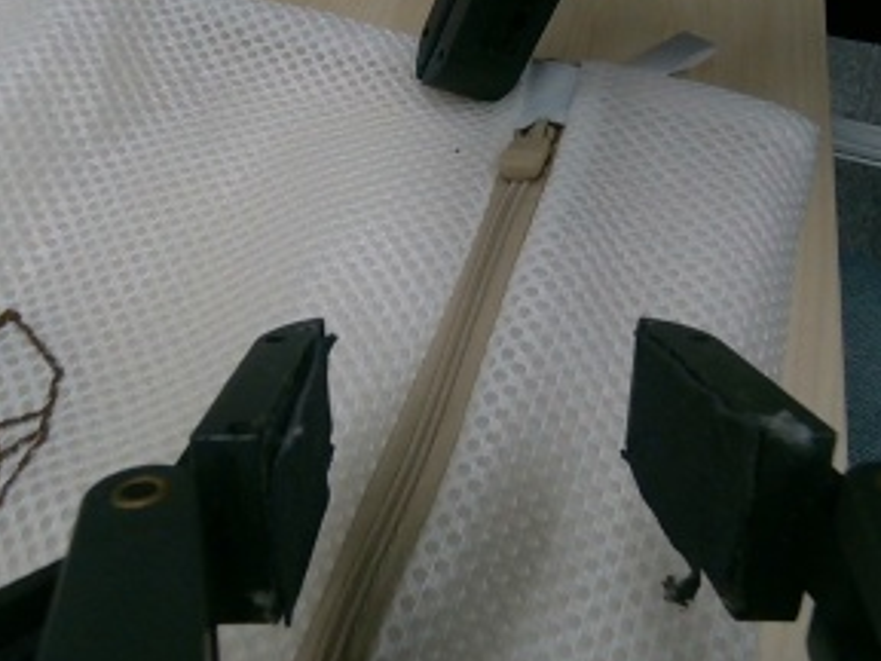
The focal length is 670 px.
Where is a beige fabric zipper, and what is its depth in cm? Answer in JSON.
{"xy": [331, 659], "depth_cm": 11.9}
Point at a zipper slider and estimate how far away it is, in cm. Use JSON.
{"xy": [524, 160], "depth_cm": 17.2}
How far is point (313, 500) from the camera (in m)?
0.085
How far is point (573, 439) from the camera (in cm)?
13.7
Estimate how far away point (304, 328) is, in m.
0.094
